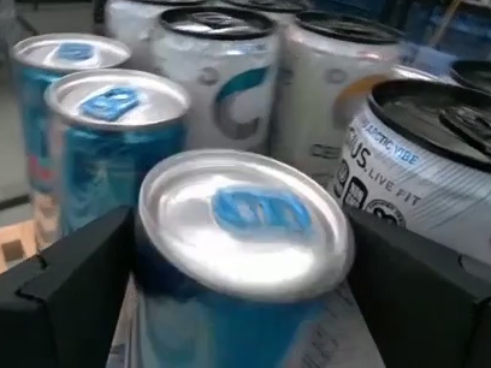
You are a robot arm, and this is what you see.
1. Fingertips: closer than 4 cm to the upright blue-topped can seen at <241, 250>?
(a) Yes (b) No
(a)
